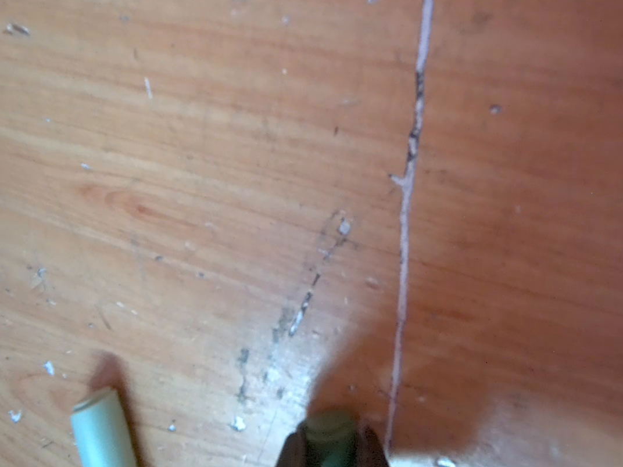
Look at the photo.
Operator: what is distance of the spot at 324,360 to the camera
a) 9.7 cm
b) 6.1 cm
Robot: a
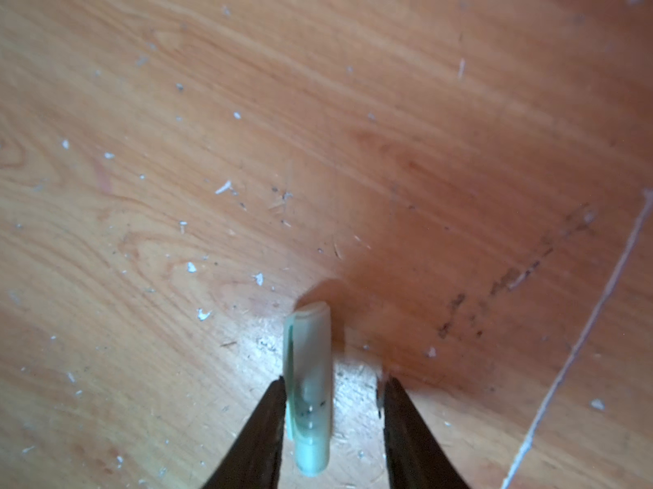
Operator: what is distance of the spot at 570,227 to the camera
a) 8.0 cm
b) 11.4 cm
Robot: a
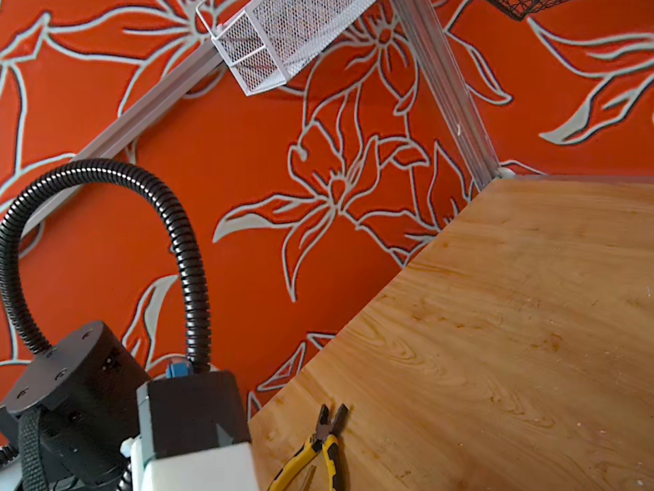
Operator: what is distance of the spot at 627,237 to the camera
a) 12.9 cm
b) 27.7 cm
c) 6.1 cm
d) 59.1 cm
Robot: d
